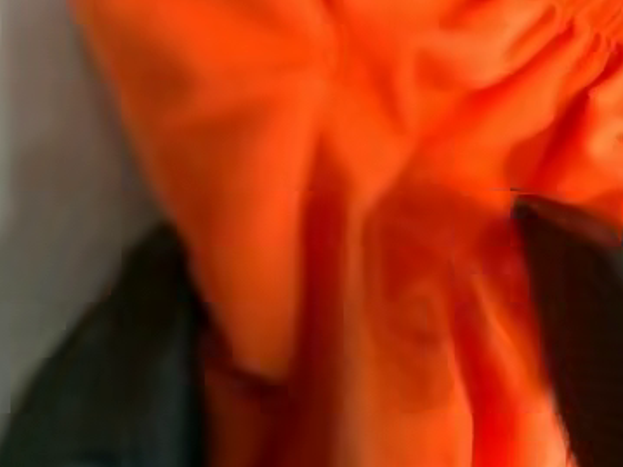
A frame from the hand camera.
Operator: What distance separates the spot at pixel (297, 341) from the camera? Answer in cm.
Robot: 7.7 centimetres.
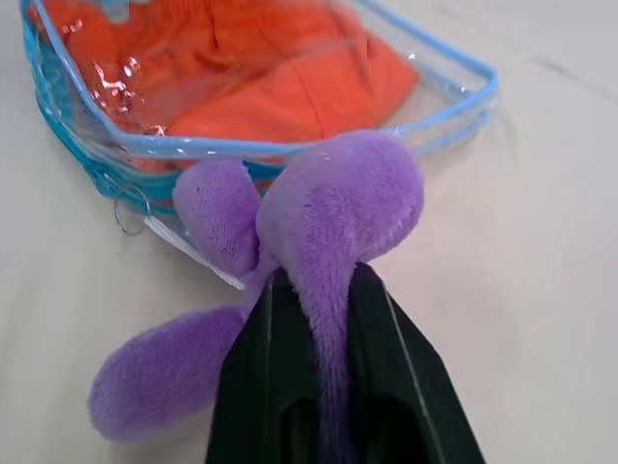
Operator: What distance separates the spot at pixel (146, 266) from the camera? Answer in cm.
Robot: 16.1 centimetres.
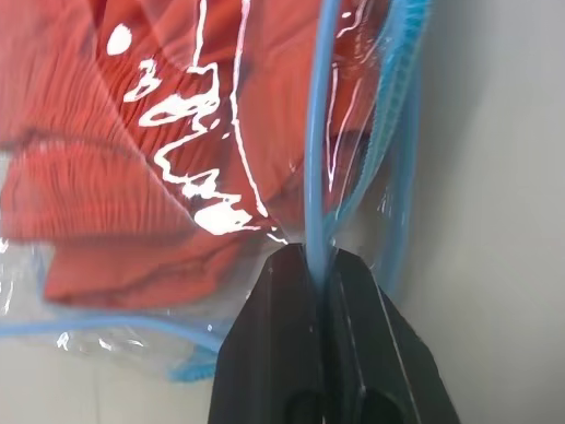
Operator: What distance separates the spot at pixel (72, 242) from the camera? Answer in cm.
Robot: 13.9 centimetres.
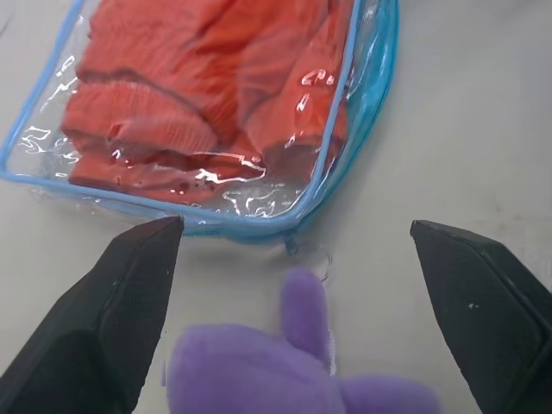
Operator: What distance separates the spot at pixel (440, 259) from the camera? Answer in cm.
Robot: 8.6 centimetres.
